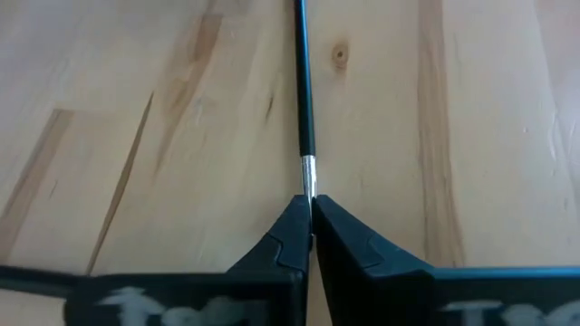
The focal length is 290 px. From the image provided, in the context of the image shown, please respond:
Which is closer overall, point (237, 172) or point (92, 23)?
point (237, 172)

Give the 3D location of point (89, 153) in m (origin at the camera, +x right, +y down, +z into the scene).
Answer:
(-0.083, -0.003, 0.122)

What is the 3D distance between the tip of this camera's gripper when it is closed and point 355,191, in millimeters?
16

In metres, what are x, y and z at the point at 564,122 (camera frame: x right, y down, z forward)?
(0.110, -0.015, 0.116)

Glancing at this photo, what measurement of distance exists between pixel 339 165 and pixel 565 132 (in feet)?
0.295

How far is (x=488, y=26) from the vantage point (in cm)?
13.4

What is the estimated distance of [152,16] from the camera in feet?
0.484

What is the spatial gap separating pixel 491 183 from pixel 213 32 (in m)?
0.136

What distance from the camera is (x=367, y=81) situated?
12.7 cm

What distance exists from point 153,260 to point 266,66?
0.300 ft

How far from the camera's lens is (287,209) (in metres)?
0.092

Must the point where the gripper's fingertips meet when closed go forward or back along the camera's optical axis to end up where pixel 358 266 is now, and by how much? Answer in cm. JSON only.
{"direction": "back", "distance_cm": 4.8}

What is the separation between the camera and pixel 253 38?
0.456 feet

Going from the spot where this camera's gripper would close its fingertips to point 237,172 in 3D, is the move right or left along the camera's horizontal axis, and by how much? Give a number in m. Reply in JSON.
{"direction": "left", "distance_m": 0.030}

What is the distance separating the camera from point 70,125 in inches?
5.02

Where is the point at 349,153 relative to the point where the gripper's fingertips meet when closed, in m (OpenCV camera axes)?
(0.013, -0.021, 0.007)

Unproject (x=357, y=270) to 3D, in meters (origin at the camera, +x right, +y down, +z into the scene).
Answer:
(0.015, 0.023, 0.062)

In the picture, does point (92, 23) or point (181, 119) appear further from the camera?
point (92, 23)

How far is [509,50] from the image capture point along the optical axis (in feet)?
0.424

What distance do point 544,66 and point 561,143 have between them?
3.6cm

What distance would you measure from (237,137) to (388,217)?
66mm

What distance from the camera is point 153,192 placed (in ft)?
0.377

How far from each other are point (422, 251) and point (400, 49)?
87 millimetres

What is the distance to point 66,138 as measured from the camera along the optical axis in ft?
0.411
